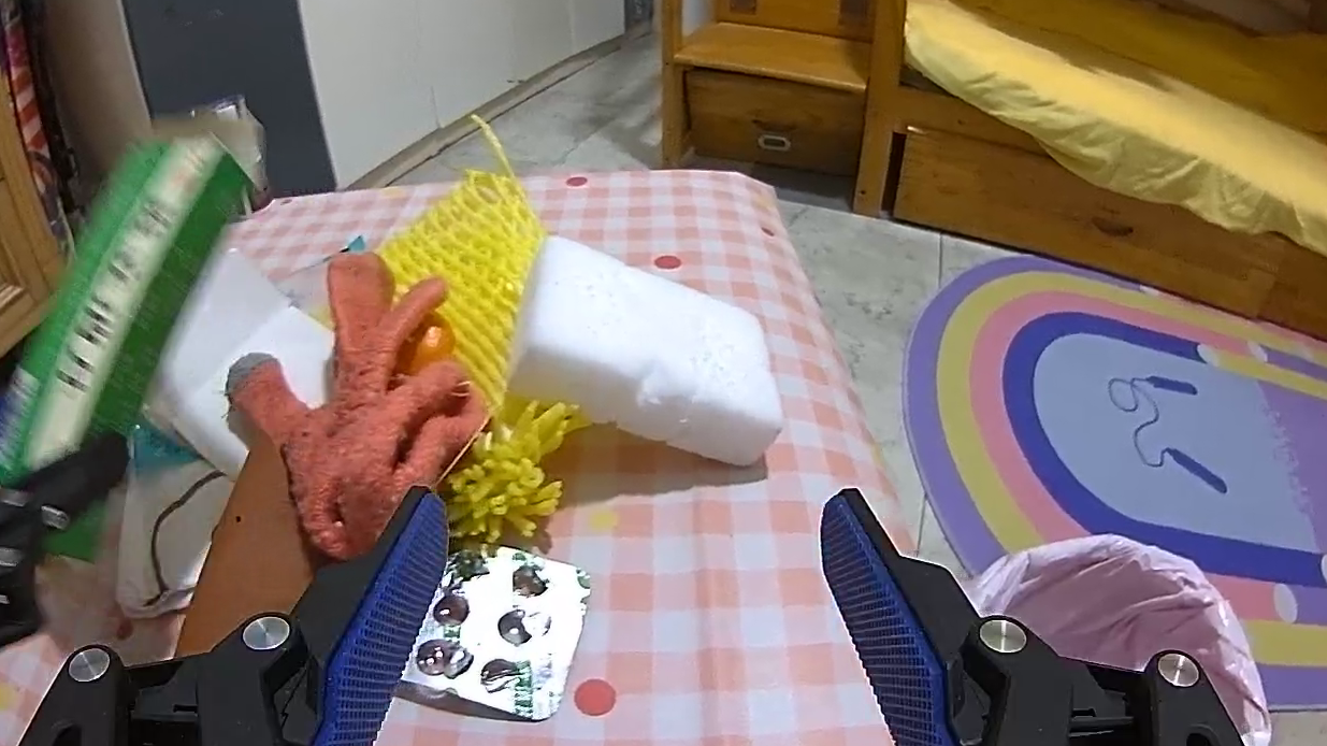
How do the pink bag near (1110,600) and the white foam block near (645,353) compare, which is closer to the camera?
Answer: the white foam block
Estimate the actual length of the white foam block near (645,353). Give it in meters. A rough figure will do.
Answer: 0.10 m
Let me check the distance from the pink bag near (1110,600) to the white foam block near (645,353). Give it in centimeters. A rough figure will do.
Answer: 41 cm
